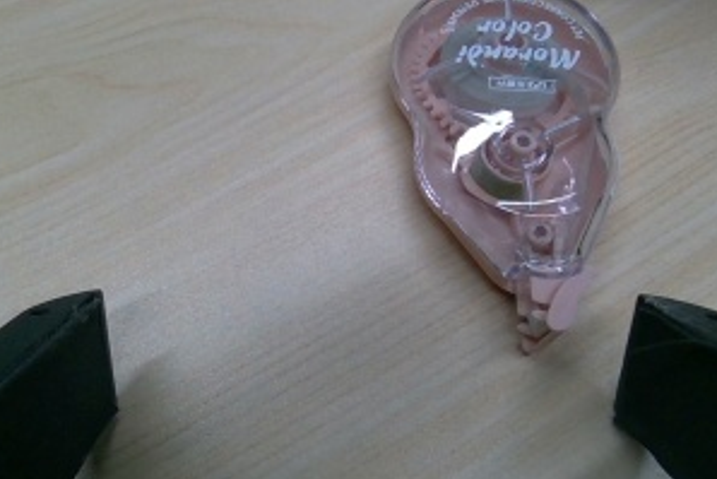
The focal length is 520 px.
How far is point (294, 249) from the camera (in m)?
0.113
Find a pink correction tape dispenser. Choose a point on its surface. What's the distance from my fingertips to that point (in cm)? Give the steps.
Where the fingertips would meet: pixel (362, 321), depth ≈ 11.4 cm
Pink correction tape dispenser: pixel (504, 61), depth ≈ 11.5 cm
Ahead = object depth − fingertip depth = 11.5 − 11.4 = 0.1 cm
Right of the fingertips ≈ 3.2 cm
Down from the fingertips ≈ -5.7 cm
Straight-line distance = √(ahead² + right² + down²) = √(0.1² + 3.2² + (-5.7)²) = 6.5 cm
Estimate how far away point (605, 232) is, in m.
0.114
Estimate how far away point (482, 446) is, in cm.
9.5
